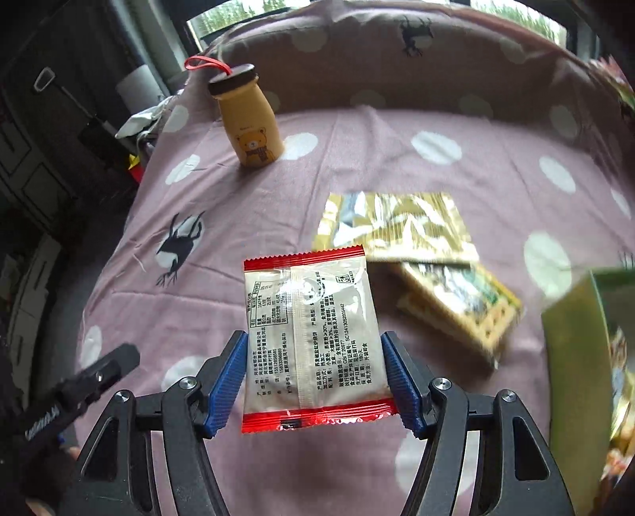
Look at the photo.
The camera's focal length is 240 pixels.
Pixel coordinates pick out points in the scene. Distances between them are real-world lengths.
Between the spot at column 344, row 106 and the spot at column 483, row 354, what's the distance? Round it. approx 41 cm
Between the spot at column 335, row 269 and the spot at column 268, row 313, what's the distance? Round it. approx 4 cm
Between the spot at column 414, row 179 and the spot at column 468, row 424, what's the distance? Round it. approx 23 cm
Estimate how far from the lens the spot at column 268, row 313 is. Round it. Somewhere near 11 cm.
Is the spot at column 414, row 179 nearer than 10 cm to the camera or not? no
